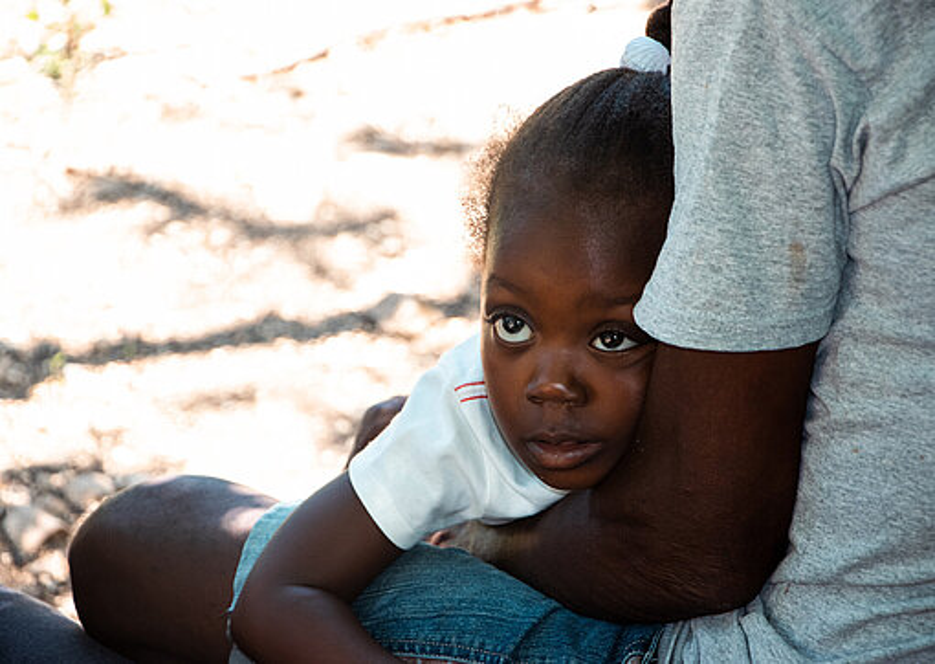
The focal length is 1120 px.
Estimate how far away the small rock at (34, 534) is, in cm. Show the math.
Opposite edges: (14, 553), (55, 515)
Actual size ≈ 13.3 cm
Size in pixels = √((55 − 14)² + (553 − 515)²) = 56 px
Depth = focal length × actual size / size in pixels = 1120 × 13.3 / 56 = 266.0 cm
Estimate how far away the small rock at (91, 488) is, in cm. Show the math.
Opposite edges: (68, 500), (108, 475)
Actual size ≈ 11.7 cm
Size in pixels = √((108 − 68)² + (500 − 475)²) = 47 px
Depth = focal length × actual size / size in pixels = 1120 × 11.7 / 47 = 278.8 cm
